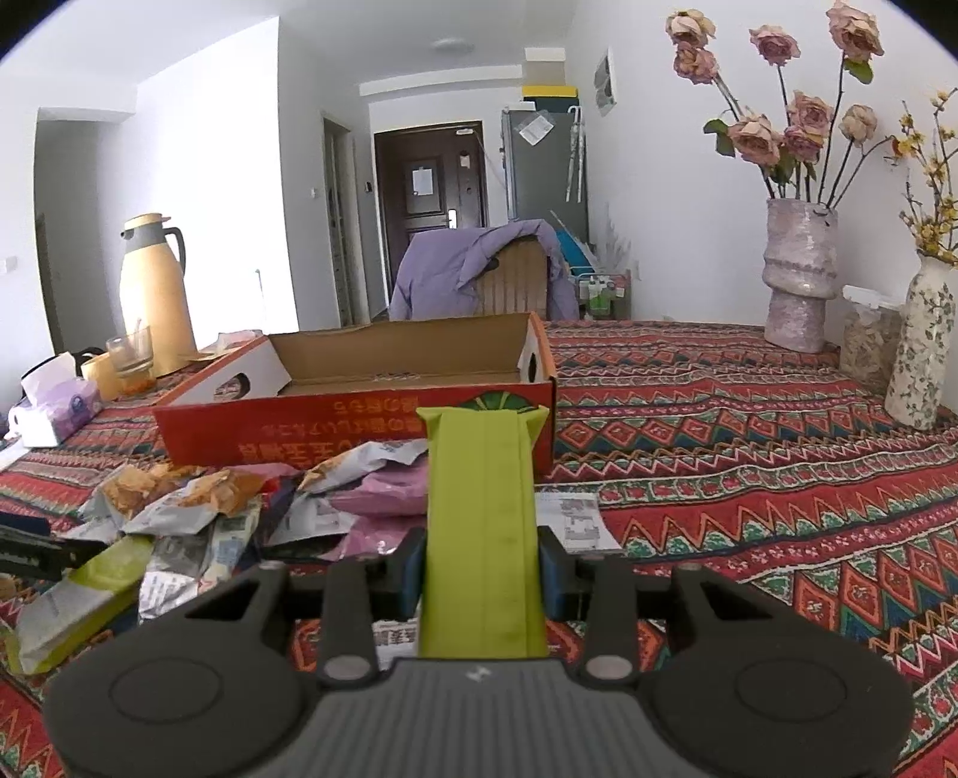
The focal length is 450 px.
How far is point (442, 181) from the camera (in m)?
4.25
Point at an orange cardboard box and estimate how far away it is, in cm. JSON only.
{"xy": [360, 428], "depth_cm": 29.9}
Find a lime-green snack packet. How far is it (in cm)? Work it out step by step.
Pixel: (479, 509)
Edges: (427, 526), (536, 526)
Size in pixels = 536 - 427 = 109 px
Actual size: about 3.1 cm
Depth = focal length * actual size / size in pixels = 450 * 3.1 / 109 = 12.8 cm
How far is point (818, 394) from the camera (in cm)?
40.9
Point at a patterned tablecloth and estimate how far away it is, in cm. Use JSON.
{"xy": [748, 455], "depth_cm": 30.4}
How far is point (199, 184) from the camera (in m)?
2.30
